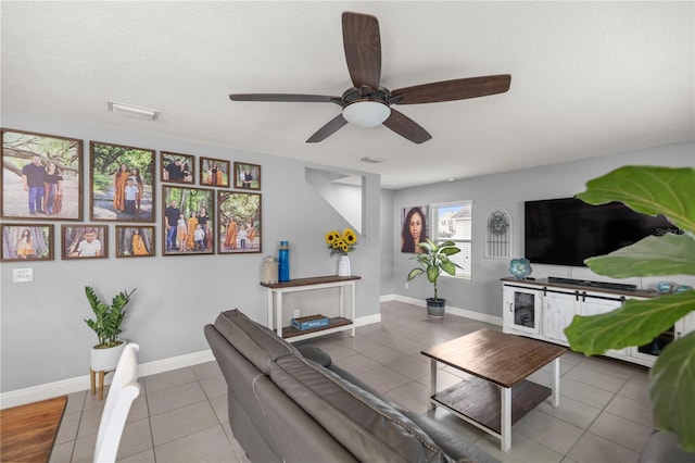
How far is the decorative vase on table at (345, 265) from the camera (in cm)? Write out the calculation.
Endpoints: (344, 254), (344, 276)
True span ≈ 31.1 cm
Apparent span = 276 - 254 = 22 px
Focal length ≈ 310 px
Depth = focal length × true span / apparent span = 310 × 31.1 / 22 = 438.2 cm
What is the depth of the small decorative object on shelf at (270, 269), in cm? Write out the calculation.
Endpoints: (269, 255), (269, 284)
True span ≈ 34.4 cm
Apparent span = 284 - 255 = 29 px
Depth = focal length × true span / apparent span = 310 × 34.4 / 29 = 367.7 cm
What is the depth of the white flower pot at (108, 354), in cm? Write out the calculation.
Endpoints: (90, 349), (123, 349)
True span ≈ 28.1 cm
Apparent span = 123 - 90 = 33 px
Depth = focal length × true span / apparent span = 310 × 28.1 / 33 = 264.0 cm
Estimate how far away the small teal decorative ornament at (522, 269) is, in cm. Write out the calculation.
Endpoints: (508, 269), (532, 269)
True span ≈ 32.1 cm
Apparent span = 532 - 508 = 24 px
Depth = focal length × true span / apparent span = 310 × 32.1 / 24 = 414.6 cm
